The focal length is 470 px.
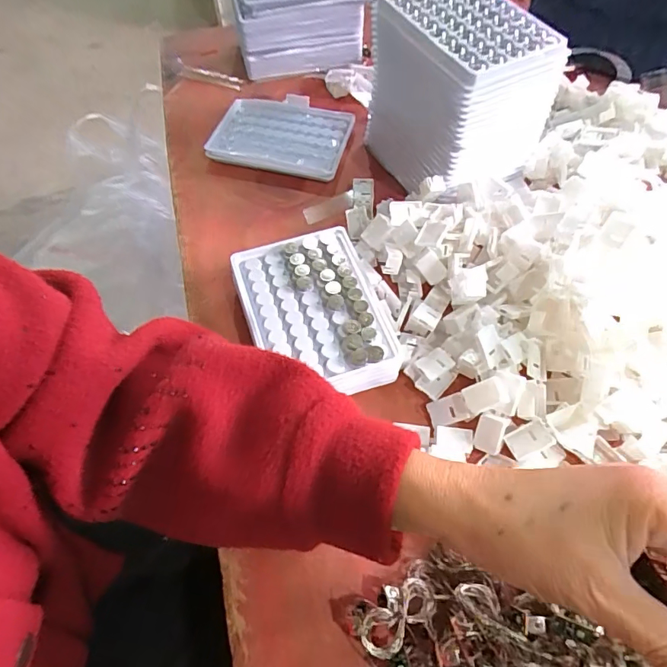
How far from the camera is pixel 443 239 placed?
0.372 metres

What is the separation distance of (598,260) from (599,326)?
5.3cm

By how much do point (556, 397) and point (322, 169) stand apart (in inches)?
11.45

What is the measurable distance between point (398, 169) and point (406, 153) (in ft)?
0.104

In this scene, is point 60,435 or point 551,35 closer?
point 60,435

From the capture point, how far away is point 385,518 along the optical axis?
21.3 cm

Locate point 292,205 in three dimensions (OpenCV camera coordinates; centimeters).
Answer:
(-3.8, -12.0, 44.6)

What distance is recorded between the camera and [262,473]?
0.229 m

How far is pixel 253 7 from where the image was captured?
472 millimetres

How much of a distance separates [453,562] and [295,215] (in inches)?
12.42

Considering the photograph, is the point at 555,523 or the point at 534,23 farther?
the point at 534,23

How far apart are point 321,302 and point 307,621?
0.209 m

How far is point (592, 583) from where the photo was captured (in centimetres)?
17.1

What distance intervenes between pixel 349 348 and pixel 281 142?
0.257 meters

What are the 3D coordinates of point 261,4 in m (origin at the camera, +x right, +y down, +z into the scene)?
(-0.069, -0.314, 0.466)

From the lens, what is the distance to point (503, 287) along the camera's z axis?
36.1 cm

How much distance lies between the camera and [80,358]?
23.8 cm

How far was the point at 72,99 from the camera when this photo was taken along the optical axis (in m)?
1.330

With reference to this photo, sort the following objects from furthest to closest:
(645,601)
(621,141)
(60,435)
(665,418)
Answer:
(621,141), (665,418), (60,435), (645,601)

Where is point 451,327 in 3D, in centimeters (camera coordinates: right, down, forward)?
(8.8, -0.4, 34.6)

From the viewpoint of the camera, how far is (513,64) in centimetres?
33.5

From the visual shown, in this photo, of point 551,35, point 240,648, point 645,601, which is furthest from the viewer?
point 551,35

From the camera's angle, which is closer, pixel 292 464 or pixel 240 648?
pixel 292 464
